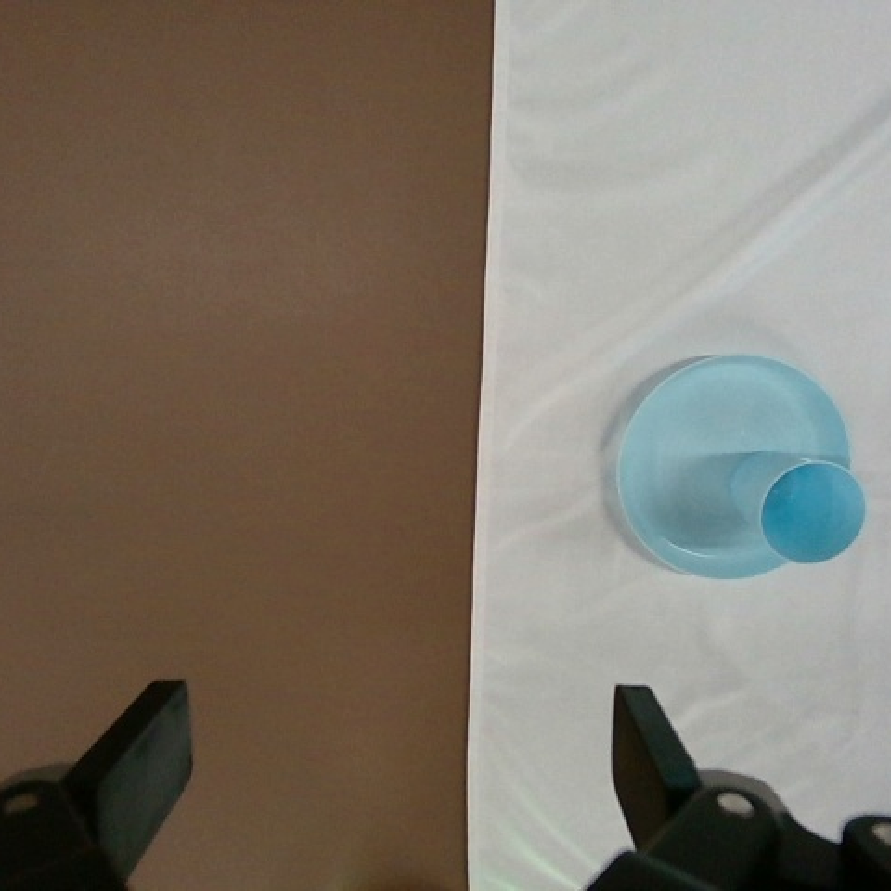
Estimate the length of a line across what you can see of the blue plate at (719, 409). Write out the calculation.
Real size ≈ 18.6 cm
Opposite edges: (661, 559), (790, 366)
Apparent size = sqrt((790 - 661)^2 + (559 - 366)^2) = 232 px
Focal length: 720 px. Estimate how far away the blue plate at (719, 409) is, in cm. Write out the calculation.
Depth = focal length * real size / apparent size = 720 * 18.6 / 232 = 57.7 cm
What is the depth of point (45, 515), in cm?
61.9
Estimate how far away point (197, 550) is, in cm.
62.0
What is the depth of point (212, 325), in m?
0.58
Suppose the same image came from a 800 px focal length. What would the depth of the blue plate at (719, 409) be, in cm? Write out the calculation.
Depth = focal length * real size / apparent size = 800 * 18.6 / 232 = 64.1 cm
